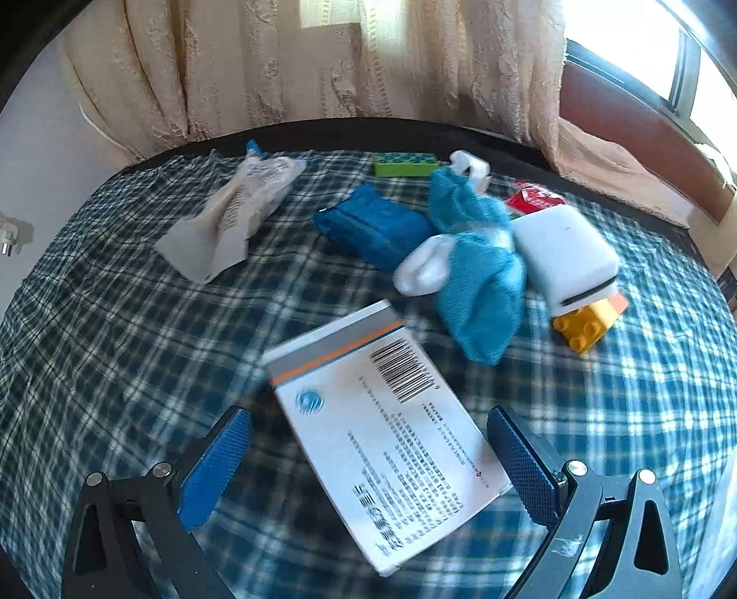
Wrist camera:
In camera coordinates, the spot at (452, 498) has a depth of 3.0 in.
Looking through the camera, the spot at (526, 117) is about 9.3 in away.
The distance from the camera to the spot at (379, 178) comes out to 10.0 in.
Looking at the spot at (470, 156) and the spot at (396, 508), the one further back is the spot at (470, 156).
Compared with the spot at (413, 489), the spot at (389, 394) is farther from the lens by 0.8 in.
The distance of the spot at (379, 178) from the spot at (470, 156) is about 4.7 in.
